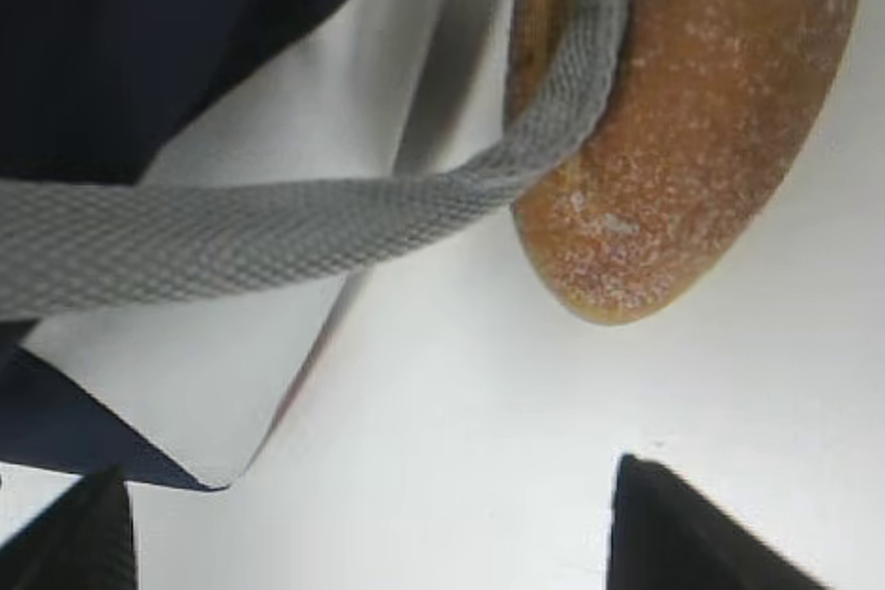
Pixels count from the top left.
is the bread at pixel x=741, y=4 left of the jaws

Nope

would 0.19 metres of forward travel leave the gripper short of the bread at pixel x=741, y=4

Nope

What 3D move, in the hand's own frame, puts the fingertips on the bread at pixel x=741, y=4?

Right by 0.072 metres, up by 0.058 metres, forward by 0.083 metres

